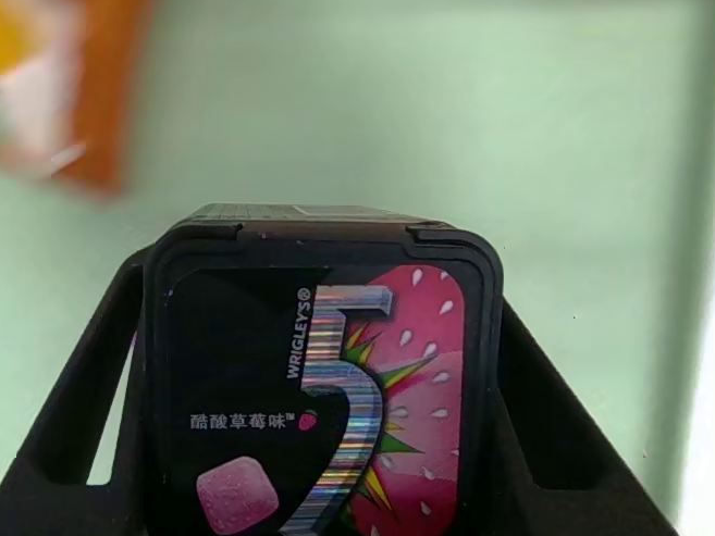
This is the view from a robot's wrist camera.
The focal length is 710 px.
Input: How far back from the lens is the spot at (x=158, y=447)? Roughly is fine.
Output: Somewhere near 10 cm.
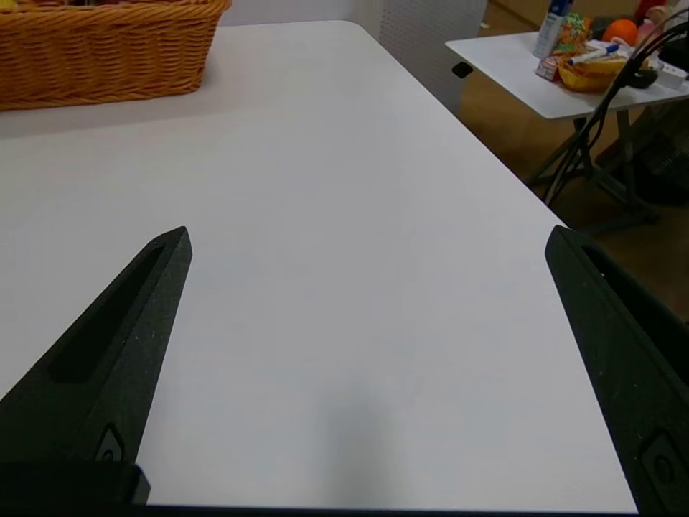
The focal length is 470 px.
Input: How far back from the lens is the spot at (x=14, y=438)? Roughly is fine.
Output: Somewhere near 7 cm.
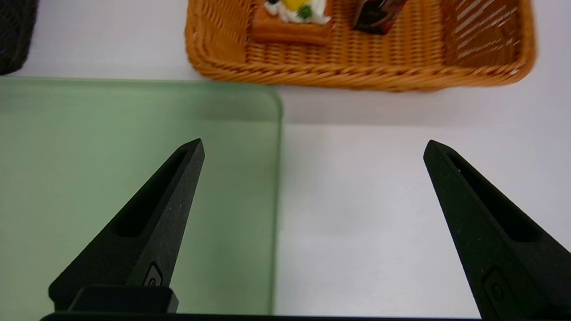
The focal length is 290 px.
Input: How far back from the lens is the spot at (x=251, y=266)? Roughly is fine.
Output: Somewhere near 29 cm.
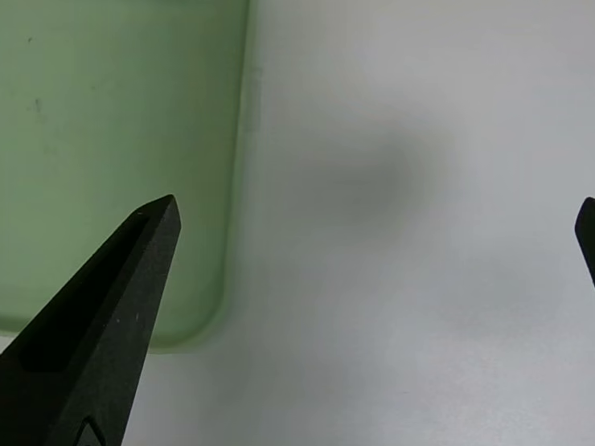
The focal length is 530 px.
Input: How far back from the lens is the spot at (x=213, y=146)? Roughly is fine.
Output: Somewhere near 26 cm.
